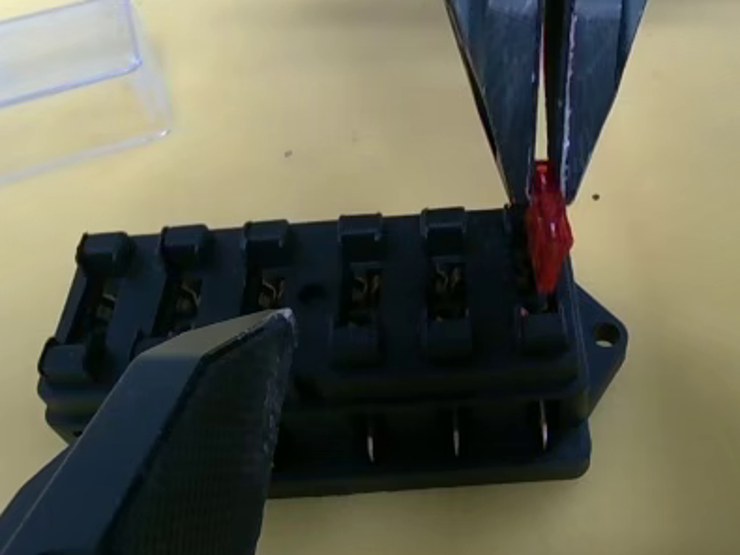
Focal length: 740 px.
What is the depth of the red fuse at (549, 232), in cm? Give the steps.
Actual size ~ 2.0 cm
Edge pixels: (549, 162), (549, 293)
Size in pixels = 293 - 162 = 131 px
Distance from the camera = focal length * actual size / size in pixels = 740 * 2.0 / 131 = 11.3 cm
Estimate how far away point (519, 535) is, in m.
0.12
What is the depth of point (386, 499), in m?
0.13
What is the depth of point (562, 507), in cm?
12.7
